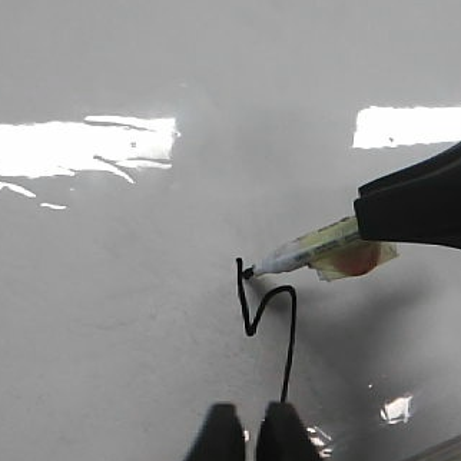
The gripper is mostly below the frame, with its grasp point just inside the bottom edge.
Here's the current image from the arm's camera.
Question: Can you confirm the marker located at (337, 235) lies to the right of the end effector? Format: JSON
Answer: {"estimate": true}

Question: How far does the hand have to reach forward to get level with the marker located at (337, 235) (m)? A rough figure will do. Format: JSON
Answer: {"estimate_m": 0.24}

